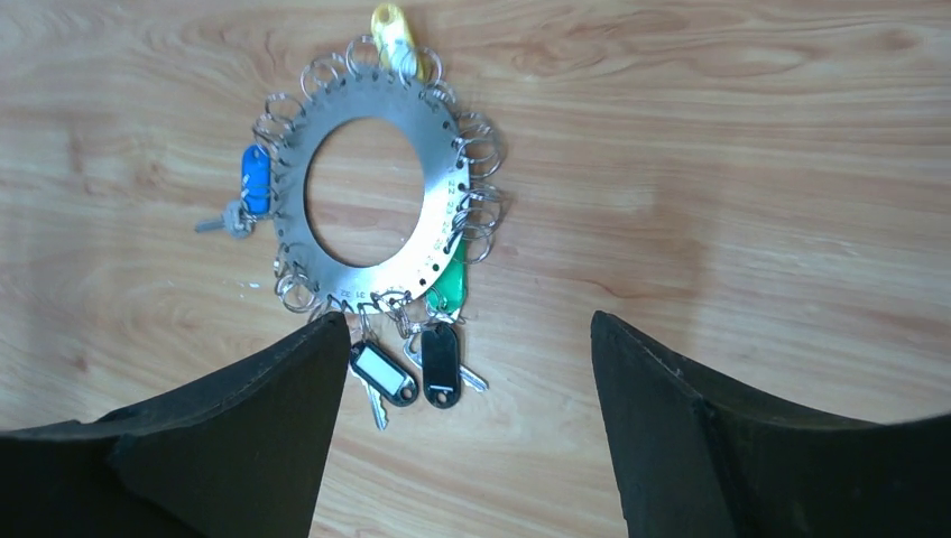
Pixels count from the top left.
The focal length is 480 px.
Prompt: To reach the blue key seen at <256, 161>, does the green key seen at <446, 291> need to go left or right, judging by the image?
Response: Left

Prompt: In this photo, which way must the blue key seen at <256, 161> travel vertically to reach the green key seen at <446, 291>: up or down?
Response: Down

